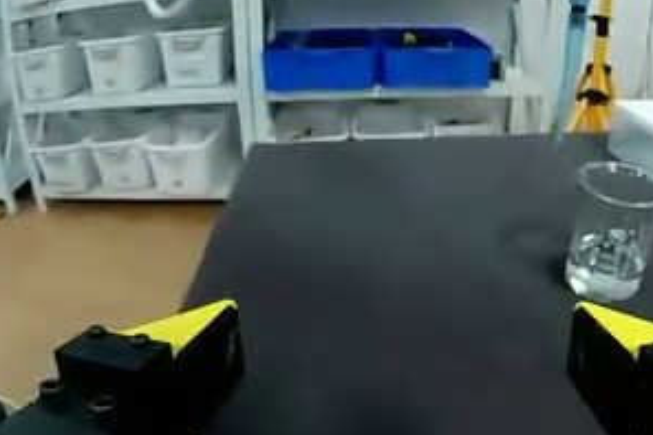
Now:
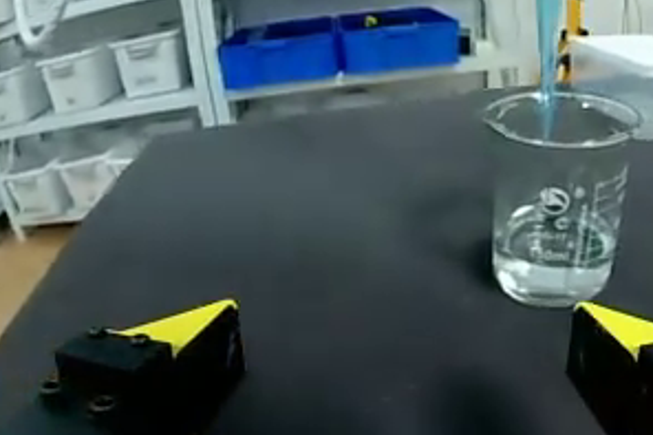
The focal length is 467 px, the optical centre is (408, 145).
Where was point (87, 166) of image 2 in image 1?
[120, 148]
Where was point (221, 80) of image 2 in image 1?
[263, 81]
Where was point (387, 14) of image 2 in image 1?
[424, 32]
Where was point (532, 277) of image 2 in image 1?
[593, 280]
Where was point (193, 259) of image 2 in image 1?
[340, 257]
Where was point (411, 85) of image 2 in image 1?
[439, 102]
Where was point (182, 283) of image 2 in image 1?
[338, 275]
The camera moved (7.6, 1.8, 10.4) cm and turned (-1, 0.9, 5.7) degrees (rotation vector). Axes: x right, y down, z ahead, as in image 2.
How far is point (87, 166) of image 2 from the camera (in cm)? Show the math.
Match in image 1: (120, 148)
Lens distortion: too large to triangulate
Estimated depth ~ 153.5 cm
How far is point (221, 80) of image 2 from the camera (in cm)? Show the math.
Match in image 1: (263, 81)
Lens distortion: too large to triangulate
Estimated depth ~ 156.4 cm
